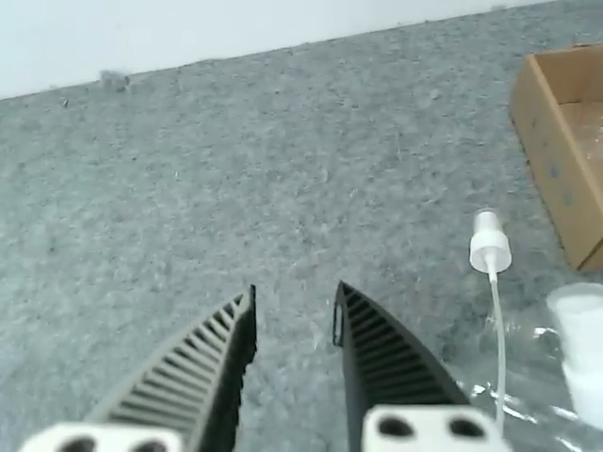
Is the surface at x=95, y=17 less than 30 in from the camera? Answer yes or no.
yes
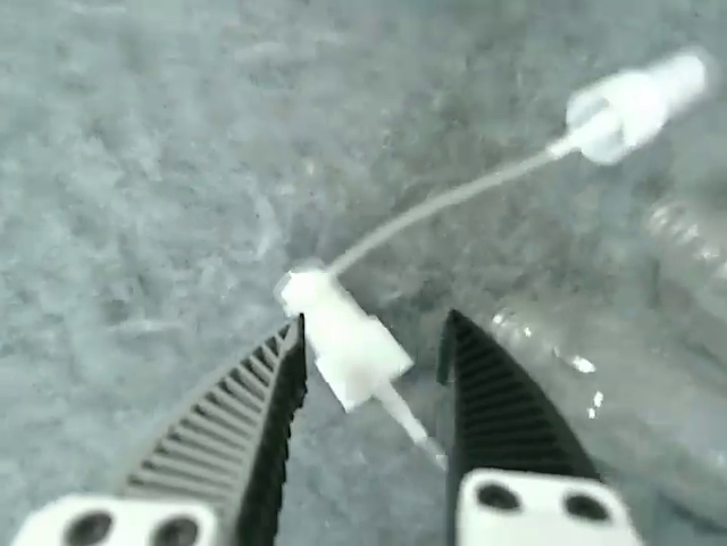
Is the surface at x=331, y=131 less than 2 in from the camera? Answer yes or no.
no
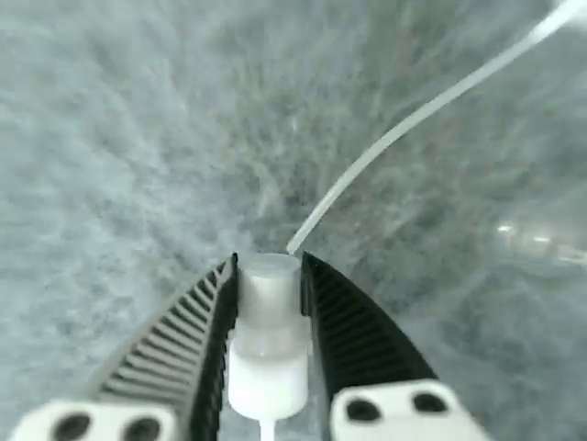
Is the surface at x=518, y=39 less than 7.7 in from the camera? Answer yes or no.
yes
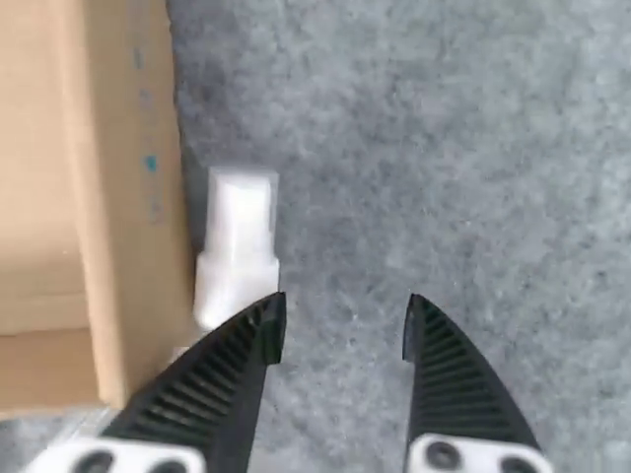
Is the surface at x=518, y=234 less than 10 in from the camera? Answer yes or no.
yes
